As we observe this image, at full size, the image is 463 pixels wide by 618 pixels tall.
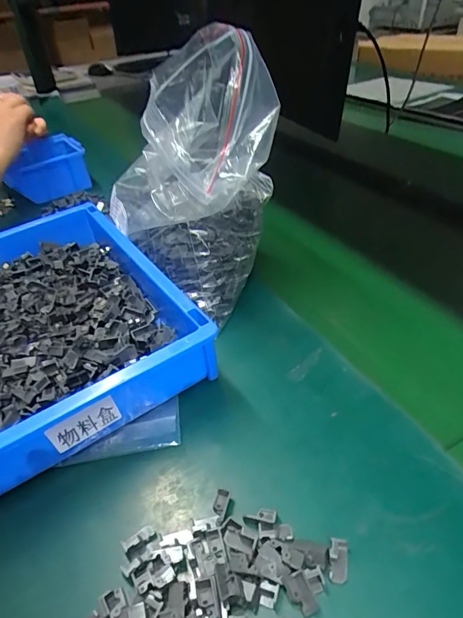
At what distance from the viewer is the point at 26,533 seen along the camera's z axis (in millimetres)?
289

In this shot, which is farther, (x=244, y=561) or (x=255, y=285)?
(x=255, y=285)

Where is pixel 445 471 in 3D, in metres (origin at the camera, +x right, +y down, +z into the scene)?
(0.149, 0.113, 0.289)

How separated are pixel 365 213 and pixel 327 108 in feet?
0.62

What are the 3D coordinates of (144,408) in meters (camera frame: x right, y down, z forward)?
(-0.070, 0.080, 0.335)

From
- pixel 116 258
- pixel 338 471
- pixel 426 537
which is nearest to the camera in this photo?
pixel 426 537

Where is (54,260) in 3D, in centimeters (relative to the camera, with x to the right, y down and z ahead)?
(-20.8, -5.7, 48.8)

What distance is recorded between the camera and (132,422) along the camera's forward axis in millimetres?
336

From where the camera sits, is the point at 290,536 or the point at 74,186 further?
the point at 74,186

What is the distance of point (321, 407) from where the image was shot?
33.5 cm

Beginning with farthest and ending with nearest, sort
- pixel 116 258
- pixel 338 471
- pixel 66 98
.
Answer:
pixel 66 98, pixel 116 258, pixel 338 471

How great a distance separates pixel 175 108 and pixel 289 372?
29.8 centimetres

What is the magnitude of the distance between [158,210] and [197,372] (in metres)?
0.16

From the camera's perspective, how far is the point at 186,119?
0.45 metres

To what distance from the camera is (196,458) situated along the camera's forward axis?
0.31m

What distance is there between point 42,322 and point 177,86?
277 mm

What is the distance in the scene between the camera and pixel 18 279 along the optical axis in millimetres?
472

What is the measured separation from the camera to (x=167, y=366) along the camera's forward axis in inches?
12.24

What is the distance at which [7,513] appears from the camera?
11.75 inches

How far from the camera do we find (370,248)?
2.374 ft

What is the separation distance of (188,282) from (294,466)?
20.1 centimetres

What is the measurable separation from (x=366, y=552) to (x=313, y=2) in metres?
0.66

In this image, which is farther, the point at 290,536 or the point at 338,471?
the point at 338,471
